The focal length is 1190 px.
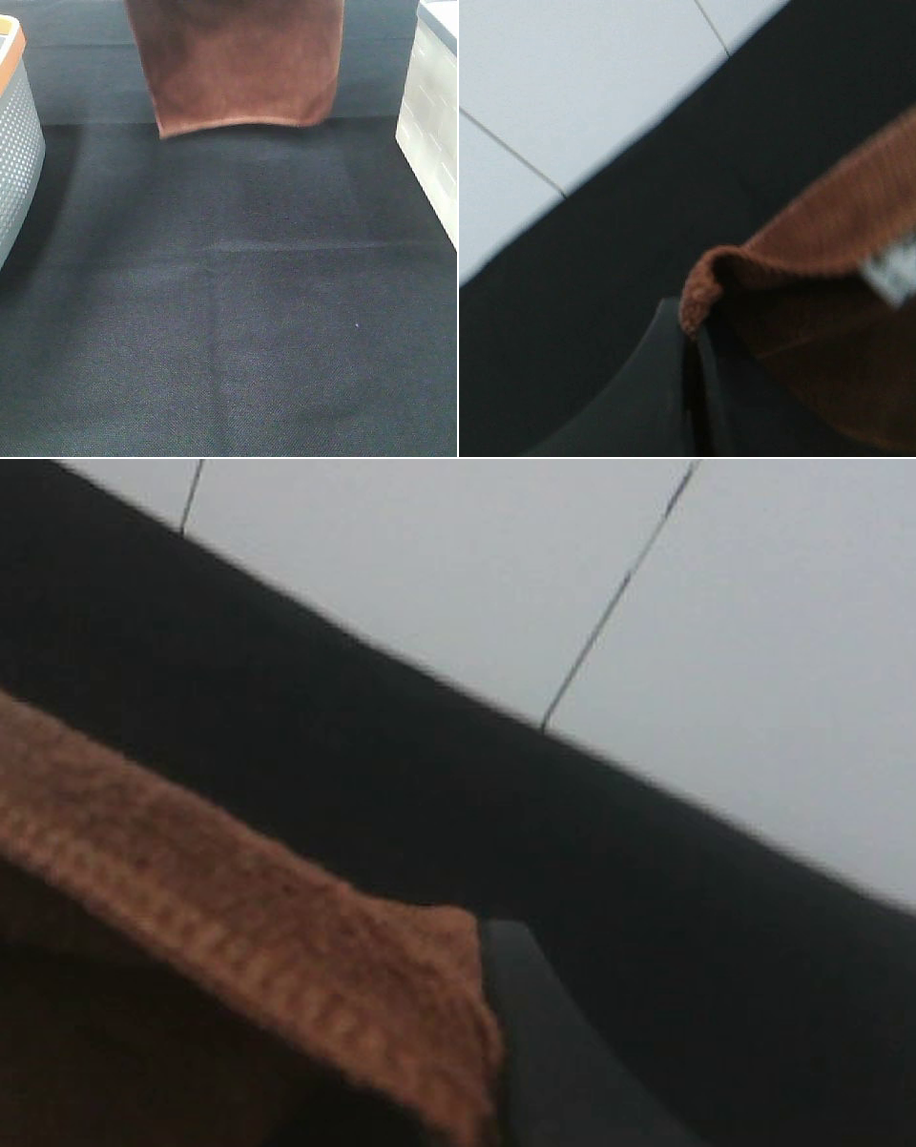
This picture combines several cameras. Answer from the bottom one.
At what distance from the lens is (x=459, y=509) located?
50.0 centimetres

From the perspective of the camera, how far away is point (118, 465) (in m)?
0.661

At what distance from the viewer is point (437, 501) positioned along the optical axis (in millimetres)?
505

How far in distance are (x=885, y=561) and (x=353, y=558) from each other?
24.7 cm

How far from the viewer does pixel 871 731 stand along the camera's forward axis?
1.388ft

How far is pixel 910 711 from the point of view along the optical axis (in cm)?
41.1

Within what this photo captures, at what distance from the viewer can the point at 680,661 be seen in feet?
1.514

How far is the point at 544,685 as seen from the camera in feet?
1.669

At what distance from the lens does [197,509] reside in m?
0.605

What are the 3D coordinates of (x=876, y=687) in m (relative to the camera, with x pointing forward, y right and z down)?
(0.415, 0.146, -0.040)

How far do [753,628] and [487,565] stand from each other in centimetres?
12.2

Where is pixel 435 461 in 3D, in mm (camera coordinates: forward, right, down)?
(498, -9, -143)

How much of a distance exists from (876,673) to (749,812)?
0.266 ft

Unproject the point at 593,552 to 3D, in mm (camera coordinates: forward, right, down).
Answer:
(466, 53, -99)

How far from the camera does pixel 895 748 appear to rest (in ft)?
1.380

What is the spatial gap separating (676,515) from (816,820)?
4.98 inches

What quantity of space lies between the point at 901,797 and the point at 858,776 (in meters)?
0.016
